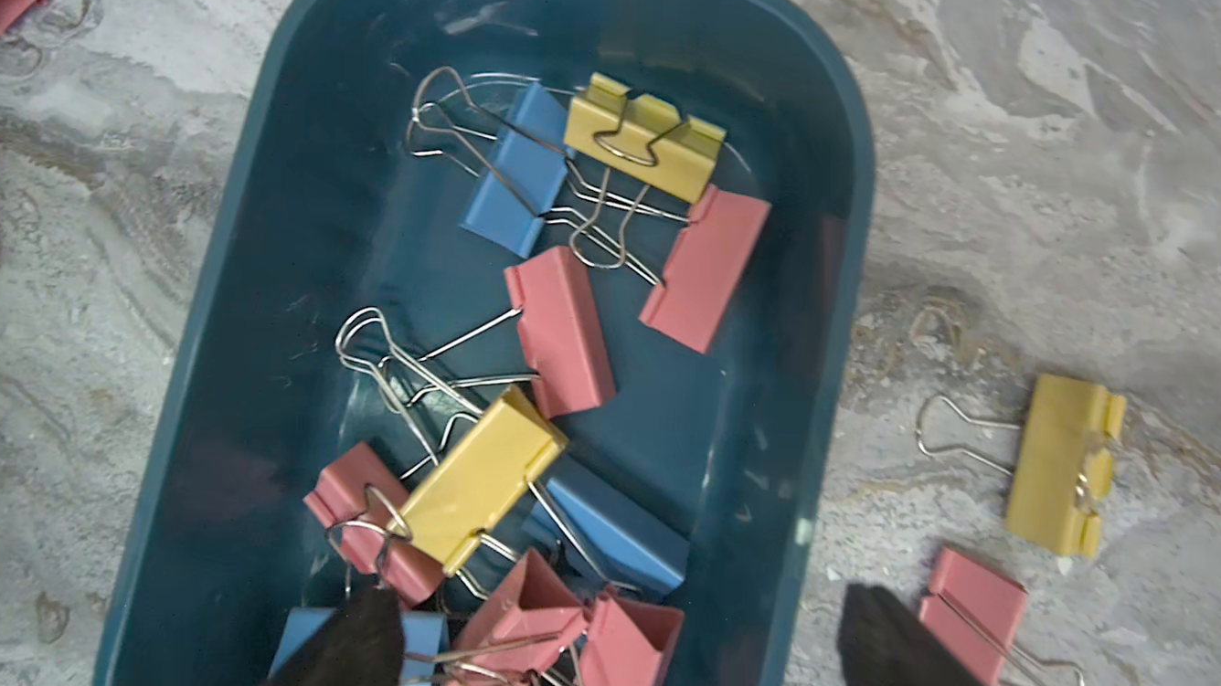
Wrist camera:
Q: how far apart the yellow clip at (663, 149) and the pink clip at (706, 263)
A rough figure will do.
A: roughly 4 centimetres
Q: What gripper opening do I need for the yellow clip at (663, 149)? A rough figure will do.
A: roughly 3 centimetres
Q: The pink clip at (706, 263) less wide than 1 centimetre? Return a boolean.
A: false
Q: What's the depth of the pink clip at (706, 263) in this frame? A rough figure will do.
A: roughly 20 centimetres
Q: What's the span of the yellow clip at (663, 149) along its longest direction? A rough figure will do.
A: roughly 5 centimetres
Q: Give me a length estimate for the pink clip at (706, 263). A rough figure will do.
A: roughly 5 centimetres
